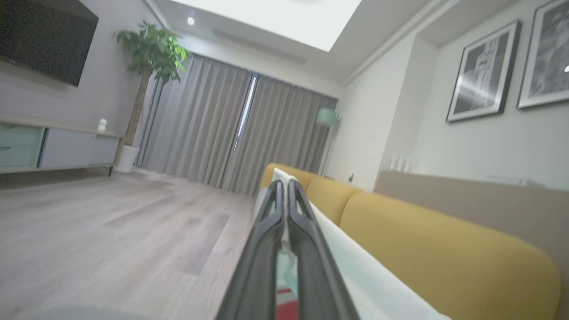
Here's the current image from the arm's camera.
- How far is the spot at [388, 212] from where the picture was taken? Round it.
- 4 ft
- For the spot at [280, 157] and the spot at [395, 197], which is farther from the camera?
- the spot at [280, 157]
- How far off is the spot at [467, 98] from whoever took this picture? Round it.
- 5 ft
- How far back from the lens is the spot at [390, 60]? Round it.
- 7 ft
- Which is further off, the spot at [186, 110] or the spot at [379, 41]?
- the spot at [186, 110]
